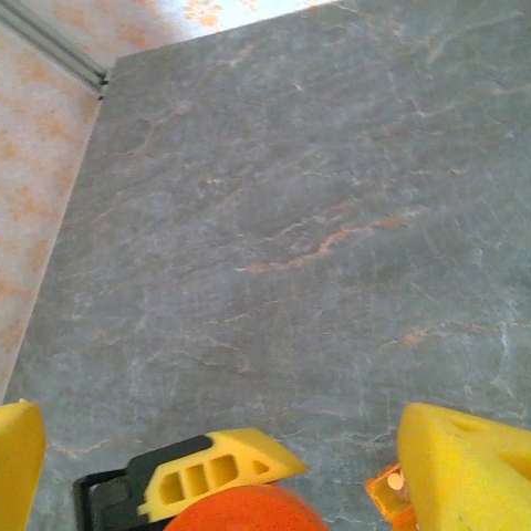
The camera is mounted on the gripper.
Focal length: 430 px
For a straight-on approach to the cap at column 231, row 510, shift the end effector 0.1in right and 1.1in down.
